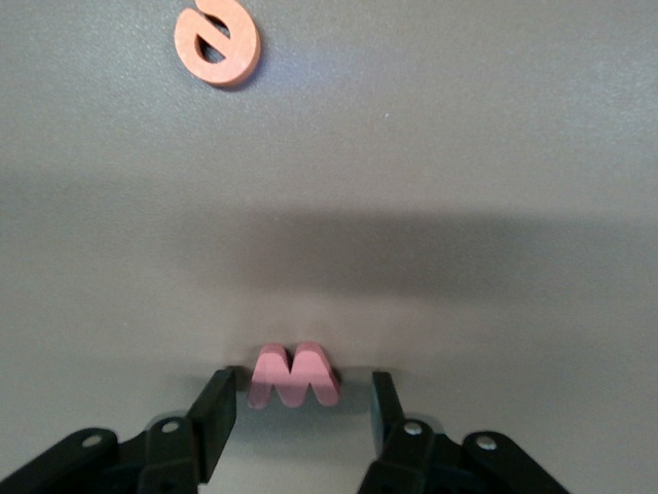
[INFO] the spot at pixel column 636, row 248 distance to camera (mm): 147
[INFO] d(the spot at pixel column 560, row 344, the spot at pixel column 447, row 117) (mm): 99
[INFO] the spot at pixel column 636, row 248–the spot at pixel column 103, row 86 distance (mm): 200
